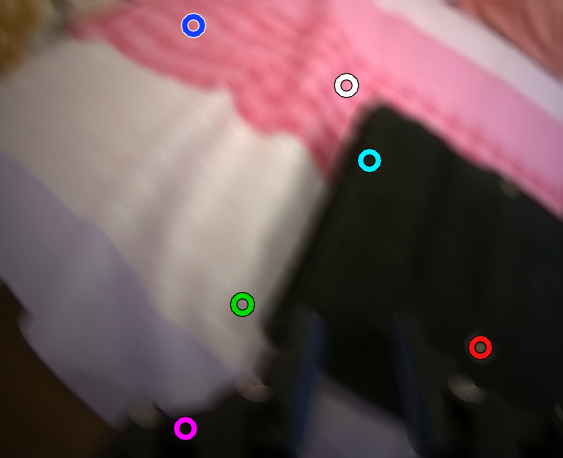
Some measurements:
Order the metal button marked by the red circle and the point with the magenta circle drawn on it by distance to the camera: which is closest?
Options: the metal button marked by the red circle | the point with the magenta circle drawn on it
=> the point with the magenta circle drawn on it
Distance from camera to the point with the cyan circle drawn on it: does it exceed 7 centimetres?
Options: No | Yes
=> Yes
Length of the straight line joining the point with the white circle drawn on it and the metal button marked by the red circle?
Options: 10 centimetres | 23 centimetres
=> 23 centimetres
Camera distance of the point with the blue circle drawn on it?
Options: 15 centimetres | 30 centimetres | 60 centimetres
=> 30 centimetres
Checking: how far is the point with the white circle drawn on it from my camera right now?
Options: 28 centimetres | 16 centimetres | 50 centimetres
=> 28 centimetres
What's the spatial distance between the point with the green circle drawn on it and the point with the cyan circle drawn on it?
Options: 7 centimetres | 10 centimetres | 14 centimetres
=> 10 centimetres
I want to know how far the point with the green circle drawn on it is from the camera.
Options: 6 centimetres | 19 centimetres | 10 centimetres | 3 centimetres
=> 19 centimetres
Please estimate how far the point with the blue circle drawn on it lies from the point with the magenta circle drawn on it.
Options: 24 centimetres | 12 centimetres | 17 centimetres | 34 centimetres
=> 34 centimetres
